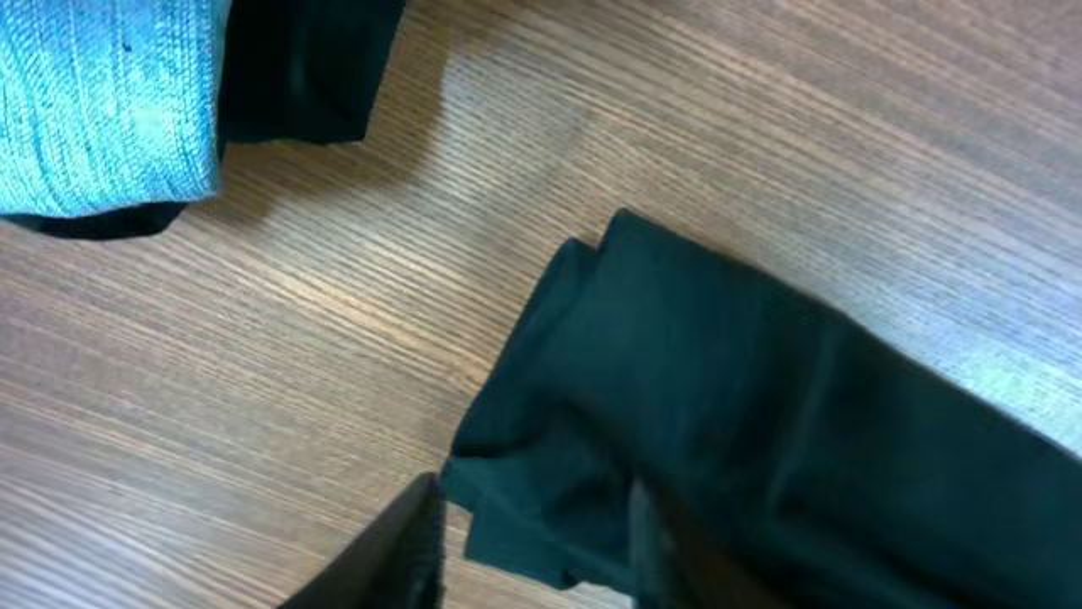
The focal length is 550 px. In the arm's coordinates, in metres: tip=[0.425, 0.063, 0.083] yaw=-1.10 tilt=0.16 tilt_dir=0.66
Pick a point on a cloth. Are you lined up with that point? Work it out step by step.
Cloth: at (107, 61)
Where the gripper would land: (548, 328)
Offset right in the image ~ -0.075 m
Offset up in the image ~ 0.072 m
Image right, in the arm's axes = (cos(yaw), sin(yaw)) = (cos(-1.10), sin(-1.10)) = (0.454, -0.891)
Image up, in the arm's axes = (-sin(yaw), cos(yaw)) = (0.891, 0.454)
Move = offset right * image right + offset up * image up = -0.075 * (0.454, -0.891) + 0.072 * (0.891, 0.454) = (0.030, 0.100) m
Goal = tip + move = (0.425, 0.063) + (0.030, 0.100) = (0.455, 0.163) m
Distance to move = sqrt(0.030**2 + 0.100**2) = 0.104 m
Lined up (within 0.02 m)? 0.104 >= 0.02, so no
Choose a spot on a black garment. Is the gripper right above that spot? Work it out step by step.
Black garment: at (685, 381)
Where the gripper would land: (548, 328)
Offset right in the image ~ 0.045 m
Offset up in the image ~ -0.017 m
Image right, in the arm's axes = (cos(yaw), sin(yaw)) = (cos(-1.10), sin(-1.10)) = (0.454, -0.891)
Image up, in the arm's axes = (-sin(yaw), cos(yaw)) = (0.891, 0.454)
Move = offset right * image right + offset up * image up = 0.045 * (0.454, -0.891) + (-0.017) * (0.891, 0.454) = (0.005, -0.048) m
Goal = tip + move = (0.425, 0.063) + (0.005, -0.048) = (0.430, 0.015) m
Distance to move = sqrt(0.005**2 + (-0.048)**2) = 0.048 m
Lined up (within 0.02 m)? 0.048 >= 0.02, so no
